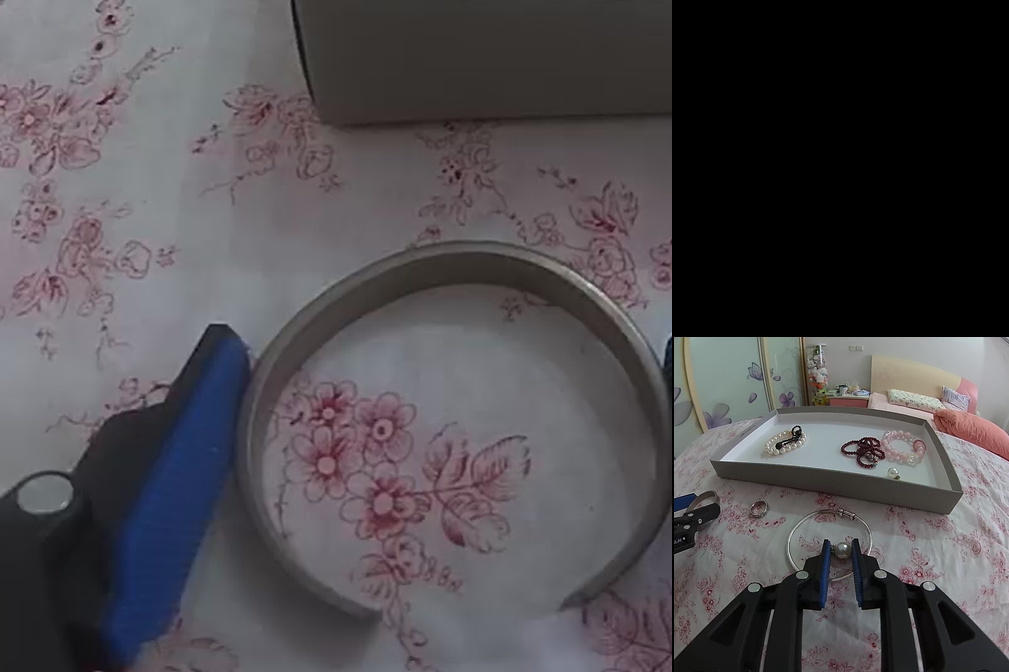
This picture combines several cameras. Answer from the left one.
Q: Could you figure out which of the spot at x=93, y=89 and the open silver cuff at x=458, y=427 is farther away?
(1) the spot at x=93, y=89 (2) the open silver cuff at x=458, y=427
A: 1
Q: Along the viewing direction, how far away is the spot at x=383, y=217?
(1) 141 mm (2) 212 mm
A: 1
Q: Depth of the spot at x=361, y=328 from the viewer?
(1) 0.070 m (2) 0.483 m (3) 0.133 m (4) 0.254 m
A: 3
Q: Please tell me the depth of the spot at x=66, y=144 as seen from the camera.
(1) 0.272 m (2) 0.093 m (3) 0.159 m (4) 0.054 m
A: 3
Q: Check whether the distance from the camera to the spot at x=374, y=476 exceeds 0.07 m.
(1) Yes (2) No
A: 1
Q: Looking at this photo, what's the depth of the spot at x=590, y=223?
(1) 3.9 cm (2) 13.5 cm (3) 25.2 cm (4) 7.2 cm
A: 2
